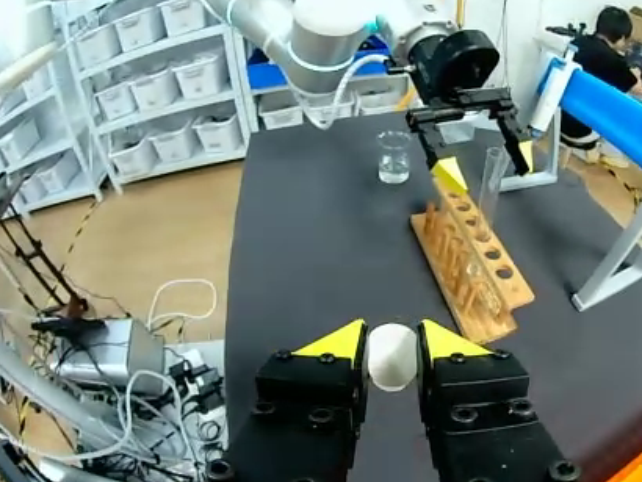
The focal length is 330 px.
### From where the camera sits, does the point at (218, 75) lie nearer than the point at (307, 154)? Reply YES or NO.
NO

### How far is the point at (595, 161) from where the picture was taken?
around 1.7 m

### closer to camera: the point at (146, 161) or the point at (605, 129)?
the point at (605, 129)

